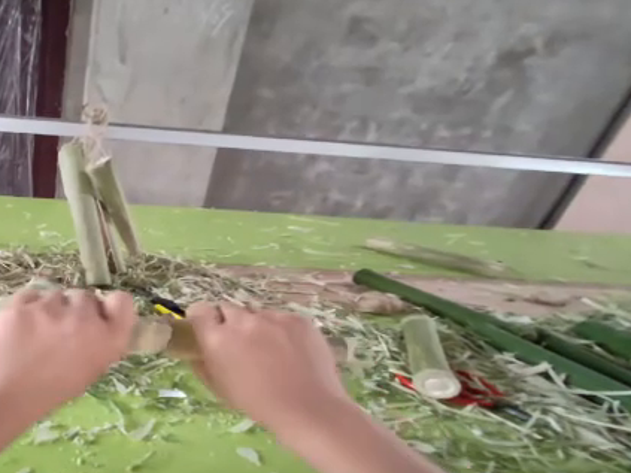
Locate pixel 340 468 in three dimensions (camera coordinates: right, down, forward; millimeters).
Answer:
(16, 158, 259)

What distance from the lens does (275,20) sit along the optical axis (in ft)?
7.455

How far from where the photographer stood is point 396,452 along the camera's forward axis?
269mm

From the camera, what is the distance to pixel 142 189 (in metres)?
1.729

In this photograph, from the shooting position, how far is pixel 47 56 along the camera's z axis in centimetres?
171.3

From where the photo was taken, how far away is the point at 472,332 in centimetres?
71.5

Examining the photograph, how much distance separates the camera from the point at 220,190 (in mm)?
2437

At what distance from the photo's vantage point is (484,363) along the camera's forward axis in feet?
2.104

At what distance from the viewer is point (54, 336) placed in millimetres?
204

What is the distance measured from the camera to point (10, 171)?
1.877 metres
